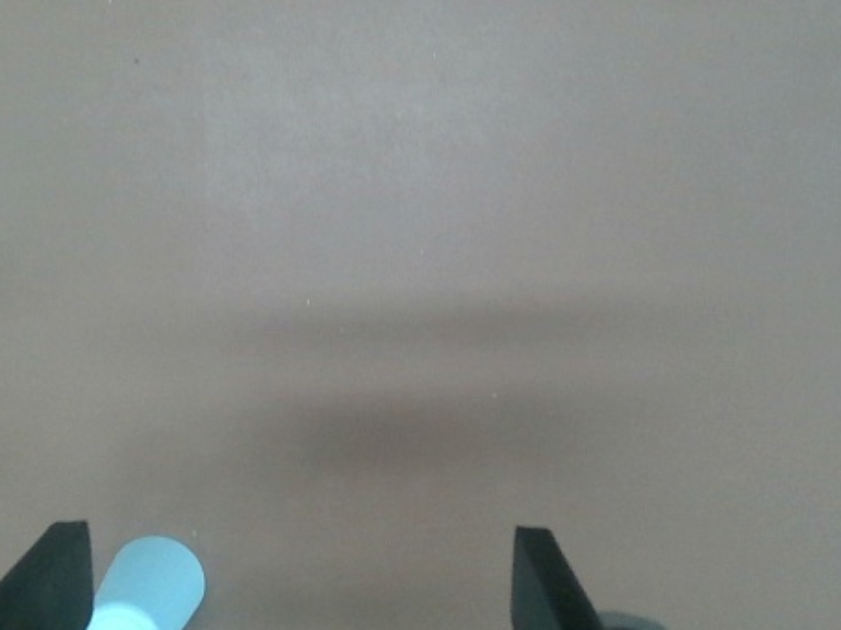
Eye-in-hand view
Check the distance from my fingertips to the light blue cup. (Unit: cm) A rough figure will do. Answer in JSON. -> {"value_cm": 39}
